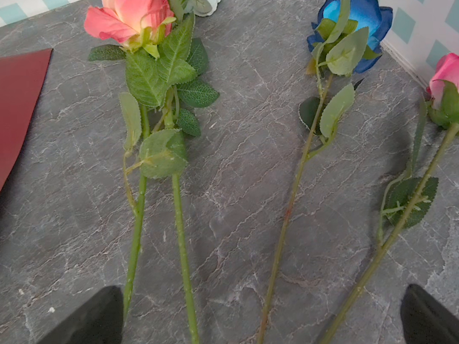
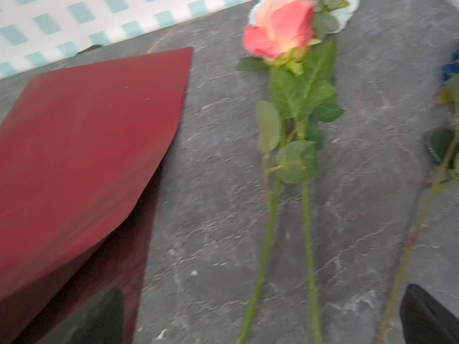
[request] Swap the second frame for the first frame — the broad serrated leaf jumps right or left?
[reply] Left
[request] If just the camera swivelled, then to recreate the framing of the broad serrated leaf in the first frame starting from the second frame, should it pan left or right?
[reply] Right
